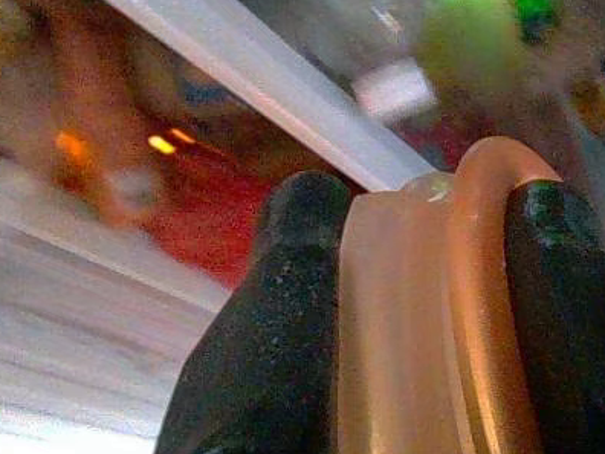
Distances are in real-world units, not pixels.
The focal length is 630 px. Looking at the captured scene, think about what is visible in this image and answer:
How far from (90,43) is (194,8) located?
0.144m

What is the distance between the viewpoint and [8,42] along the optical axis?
324 mm

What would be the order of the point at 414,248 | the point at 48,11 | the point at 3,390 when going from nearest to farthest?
1. the point at 414,248
2. the point at 48,11
3. the point at 3,390

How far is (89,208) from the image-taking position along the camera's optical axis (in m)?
0.406

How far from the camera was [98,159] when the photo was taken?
0.379 meters

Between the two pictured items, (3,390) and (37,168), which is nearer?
(37,168)

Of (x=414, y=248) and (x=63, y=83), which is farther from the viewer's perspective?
(x=63, y=83)

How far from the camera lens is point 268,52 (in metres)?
0.244

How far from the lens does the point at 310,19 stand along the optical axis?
0.256m

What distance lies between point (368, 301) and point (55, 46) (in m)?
0.310

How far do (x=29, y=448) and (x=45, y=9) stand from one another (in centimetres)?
43.8

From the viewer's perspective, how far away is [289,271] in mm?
76

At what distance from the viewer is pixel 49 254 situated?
45.7 centimetres

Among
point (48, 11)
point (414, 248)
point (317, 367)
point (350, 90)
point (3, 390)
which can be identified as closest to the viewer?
point (317, 367)

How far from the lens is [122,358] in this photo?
64.8cm

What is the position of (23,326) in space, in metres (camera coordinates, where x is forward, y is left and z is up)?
(0.597, 0.249, -0.088)

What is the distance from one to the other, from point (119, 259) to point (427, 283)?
0.370 metres

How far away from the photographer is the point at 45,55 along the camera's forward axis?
34.2 cm

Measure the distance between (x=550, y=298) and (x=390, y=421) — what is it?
0.024m

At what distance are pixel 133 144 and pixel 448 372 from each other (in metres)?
0.339

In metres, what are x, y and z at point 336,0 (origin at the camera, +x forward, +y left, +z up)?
(0.256, -0.014, 0.095)

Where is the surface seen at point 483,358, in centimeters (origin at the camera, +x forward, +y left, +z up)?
(7.1, -2.1, -1.5)

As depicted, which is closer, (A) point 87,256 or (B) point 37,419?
(A) point 87,256
